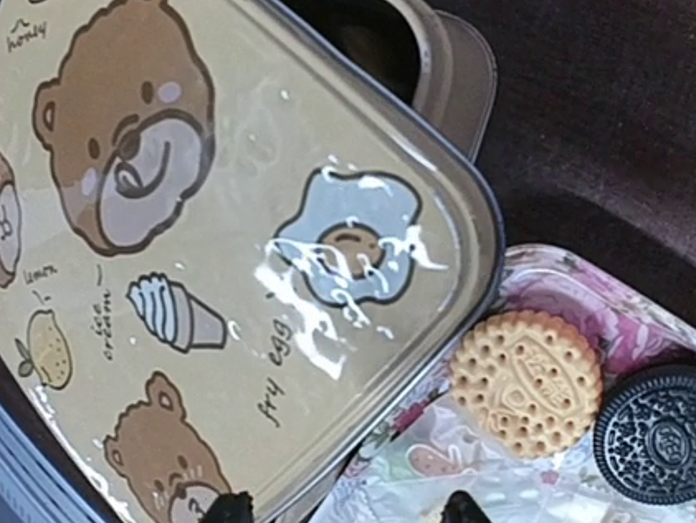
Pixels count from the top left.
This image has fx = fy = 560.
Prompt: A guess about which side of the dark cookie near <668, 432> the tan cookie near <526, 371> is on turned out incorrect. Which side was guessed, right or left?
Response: Right.

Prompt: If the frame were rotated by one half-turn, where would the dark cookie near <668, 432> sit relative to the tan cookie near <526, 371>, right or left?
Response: Left.

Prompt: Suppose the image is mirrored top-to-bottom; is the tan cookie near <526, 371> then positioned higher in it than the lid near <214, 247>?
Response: Yes.

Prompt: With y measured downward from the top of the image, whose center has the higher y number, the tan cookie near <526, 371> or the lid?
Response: The tan cookie.

